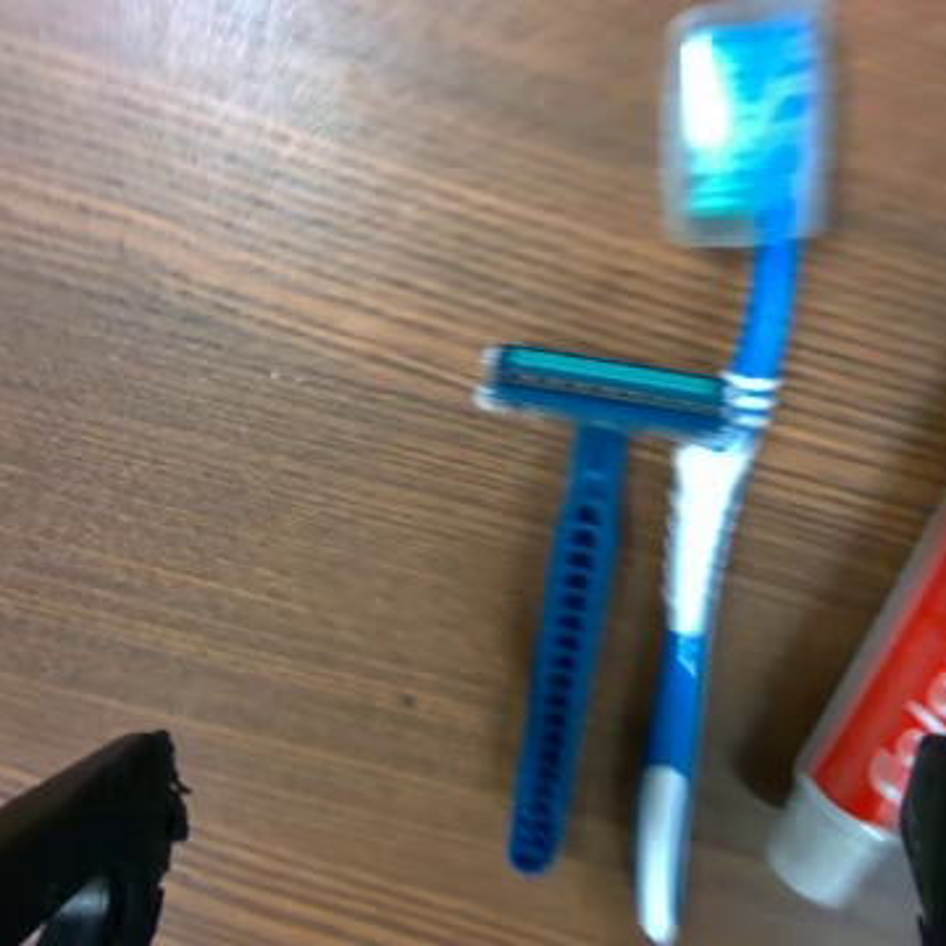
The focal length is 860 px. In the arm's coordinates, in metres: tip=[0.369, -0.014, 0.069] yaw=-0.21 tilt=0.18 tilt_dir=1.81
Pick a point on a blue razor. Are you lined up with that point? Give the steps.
Blue razor: pixel (624, 398)
Going straight down, the gripper lands at: (573, 539)
Gap right in the image ≈ 0.009 m
Gap up in the image ≈ 0.031 m
Image right, in the arm's axes = (cos(yaw), sin(yaw)) = (cos(-0.21), sin(-0.21)) = (0.978, -0.208)
Image up, in the arm's axes = (-sin(yaw), cos(yaw)) = (0.208, 0.978)
Move = gap right * image right + gap up * image up = 0.009 * (0.978, -0.208) + 0.031 * (0.208, 0.978) = (0.015, 0.028) m
Target = tip + move = (0.369, -0.014) + (0.015, 0.028) = (0.384, 0.014) m
Length of the move = sqrt(0.015^2 + 0.028^2) = 0.032 m
Lined up (within 0.02 m)? 0.032 >= 0.02, so no
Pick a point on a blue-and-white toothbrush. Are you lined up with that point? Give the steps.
Blue-and-white toothbrush: pixel (744, 116)
Going straight down, the gripper lands at: (573, 539)
Gap right in the image ≈ 0.027 m
Gap up in the image ≈ 0.076 m
Image right, in the arm's axes = (cos(yaw), sin(yaw)) = (cos(-0.21), sin(-0.21)) = (0.978, -0.208)
Image up, in the arm's axes = (-sin(yaw), cos(yaw)) = (0.208, 0.978)
Move = gap right * image right + gap up * image up = 0.027 * (0.978, -0.208) + 0.076 * (0.208, 0.978) = (0.042, 0.069) m
Target = tip + move = (0.369, -0.014) + (0.042, 0.069) = (0.411, 0.055) m
Length of the move = sqrt(0.042^2 + 0.069^2) = 0.081 m
Lined up (within 0.02 m)? 0.081 >= 0.02, so no
